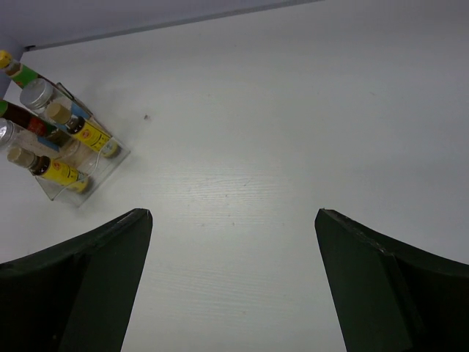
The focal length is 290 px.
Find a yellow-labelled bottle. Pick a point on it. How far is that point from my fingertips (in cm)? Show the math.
Where the fingertips would meet: pixel (232, 215), depth ≈ 14.9 cm
Yellow-labelled bottle: pixel (53, 170), depth ≈ 49.8 cm
Forward = object depth - fingertip depth = 49.8 - 14.9 = 34.9 cm
Right of the fingertips ≈ -31.1 cm
Down from the fingertips ≈ -2.8 cm
Straight-line distance = √(forward² + right² + down²) = √(34.9² + (-31.1)² + (-2.8)²) = 46.8 cm
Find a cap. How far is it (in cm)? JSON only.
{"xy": [56, 111], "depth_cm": 46.0}
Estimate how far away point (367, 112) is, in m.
0.47
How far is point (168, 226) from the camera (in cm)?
49.7
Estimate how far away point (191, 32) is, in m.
0.66
